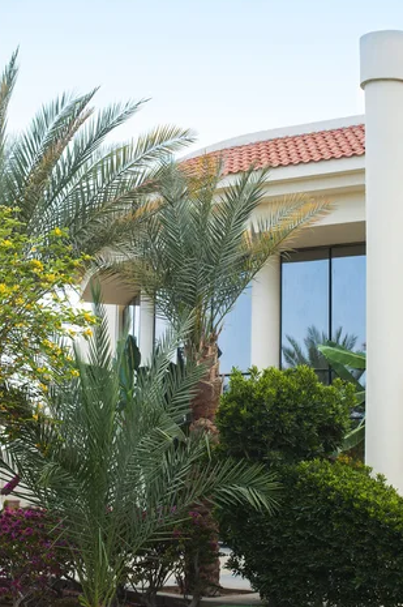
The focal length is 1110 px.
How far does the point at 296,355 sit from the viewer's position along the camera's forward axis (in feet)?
73.0

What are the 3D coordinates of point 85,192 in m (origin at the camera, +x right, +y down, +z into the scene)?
(-1.48, -1.41, 14.15)

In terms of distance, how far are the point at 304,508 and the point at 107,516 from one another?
2.08 metres

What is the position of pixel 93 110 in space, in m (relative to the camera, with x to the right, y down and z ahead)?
(-1.38, -2.47, 14.17)

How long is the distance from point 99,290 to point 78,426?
4.95ft

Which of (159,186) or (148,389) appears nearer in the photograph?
(148,389)

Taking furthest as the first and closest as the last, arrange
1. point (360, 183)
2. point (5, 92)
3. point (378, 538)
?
point (360, 183) > point (5, 92) > point (378, 538)

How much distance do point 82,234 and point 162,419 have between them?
3.23m

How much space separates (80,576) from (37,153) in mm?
5330

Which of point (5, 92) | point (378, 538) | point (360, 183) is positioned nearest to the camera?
point (378, 538)

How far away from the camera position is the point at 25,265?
10.4 meters

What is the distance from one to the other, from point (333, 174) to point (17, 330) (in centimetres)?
1004

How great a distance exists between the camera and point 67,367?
36.6 ft

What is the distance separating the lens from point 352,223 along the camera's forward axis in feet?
65.7

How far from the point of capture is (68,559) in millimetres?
12102

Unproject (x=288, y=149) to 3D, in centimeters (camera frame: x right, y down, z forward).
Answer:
(171, -301, 2160)

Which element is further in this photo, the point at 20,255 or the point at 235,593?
the point at 235,593

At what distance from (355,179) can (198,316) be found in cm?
654

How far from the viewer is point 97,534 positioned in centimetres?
1156

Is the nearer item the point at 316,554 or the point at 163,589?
the point at 316,554

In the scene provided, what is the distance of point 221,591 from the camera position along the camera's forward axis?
14.1 meters

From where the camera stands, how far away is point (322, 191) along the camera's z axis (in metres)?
19.8

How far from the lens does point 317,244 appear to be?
2208 cm
